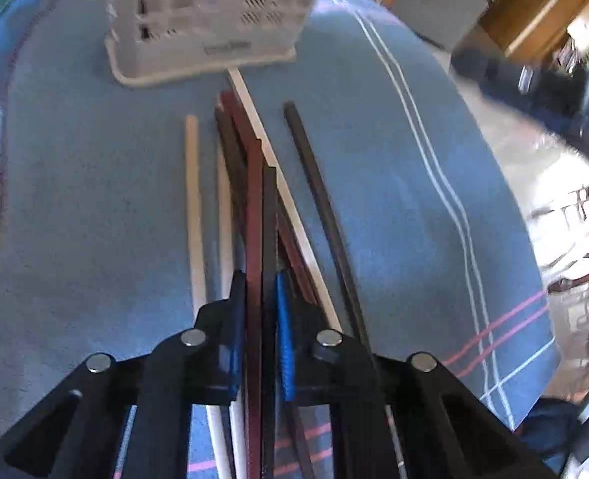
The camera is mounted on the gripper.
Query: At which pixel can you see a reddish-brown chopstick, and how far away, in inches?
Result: (x=253, y=206), 5.0 inches
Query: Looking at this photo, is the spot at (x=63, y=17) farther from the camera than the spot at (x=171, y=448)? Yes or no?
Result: yes
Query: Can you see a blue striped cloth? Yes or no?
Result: yes
